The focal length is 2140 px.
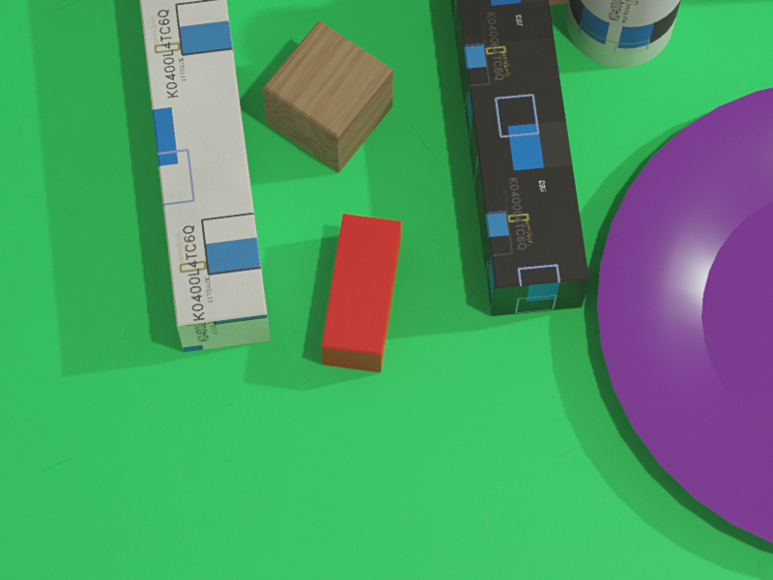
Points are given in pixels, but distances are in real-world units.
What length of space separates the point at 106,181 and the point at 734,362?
308mm

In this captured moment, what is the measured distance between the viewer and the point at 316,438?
978 mm

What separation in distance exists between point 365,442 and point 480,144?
146 millimetres

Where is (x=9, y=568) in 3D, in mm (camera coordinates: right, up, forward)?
(-169, -125, 957)

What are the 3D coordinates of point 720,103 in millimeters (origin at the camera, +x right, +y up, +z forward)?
(161, 90, 1036)

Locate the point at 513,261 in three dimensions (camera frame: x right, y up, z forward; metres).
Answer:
(0.057, 0.013, 0.966)

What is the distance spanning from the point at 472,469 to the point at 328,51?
0.20 metres

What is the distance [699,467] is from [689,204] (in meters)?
0.13

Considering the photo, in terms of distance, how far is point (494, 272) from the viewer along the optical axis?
0.96 metres

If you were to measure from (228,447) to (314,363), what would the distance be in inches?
2.19

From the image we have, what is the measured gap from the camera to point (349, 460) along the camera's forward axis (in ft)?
3.20

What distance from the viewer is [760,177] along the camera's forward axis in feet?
3.33

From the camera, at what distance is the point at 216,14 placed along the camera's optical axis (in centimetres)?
100.8

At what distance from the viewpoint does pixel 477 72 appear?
3.273 ft

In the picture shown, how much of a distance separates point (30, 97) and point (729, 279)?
1.134ft

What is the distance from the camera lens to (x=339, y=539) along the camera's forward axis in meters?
0.96

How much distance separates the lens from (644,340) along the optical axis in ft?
3.22

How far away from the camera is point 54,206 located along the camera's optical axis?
1.02 meters
